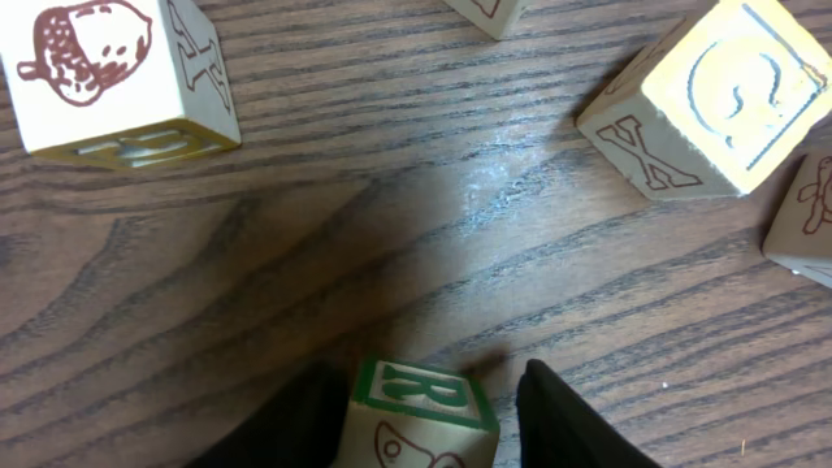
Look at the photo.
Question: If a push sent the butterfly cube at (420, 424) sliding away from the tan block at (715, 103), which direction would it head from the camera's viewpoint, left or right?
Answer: Left.

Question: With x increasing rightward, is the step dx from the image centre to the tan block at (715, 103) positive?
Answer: Yes.

